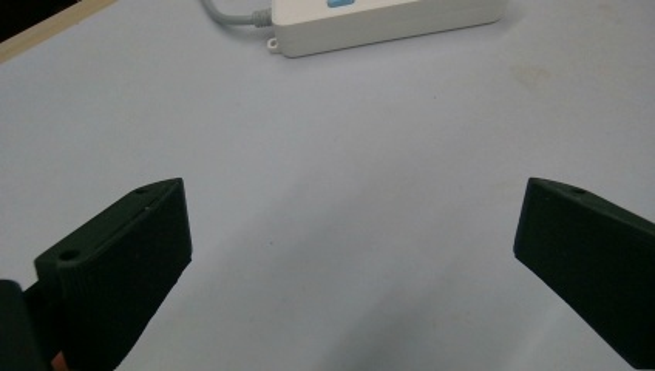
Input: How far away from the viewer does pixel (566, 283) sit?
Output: 3.1 in or so.
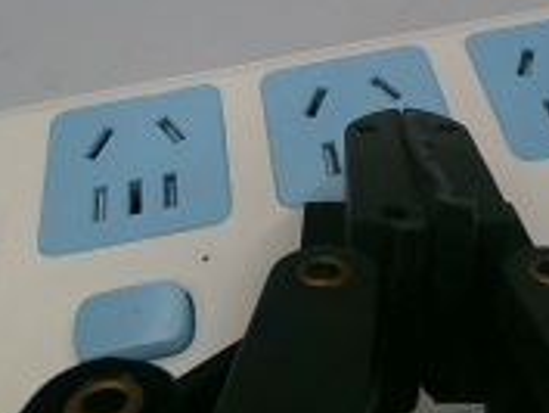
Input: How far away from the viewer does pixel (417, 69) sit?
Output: 5.2 in or so.
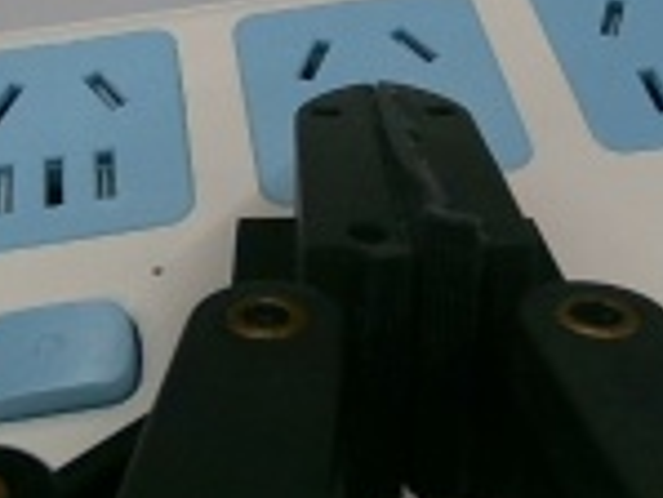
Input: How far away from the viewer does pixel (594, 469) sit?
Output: 2.5 in or so.
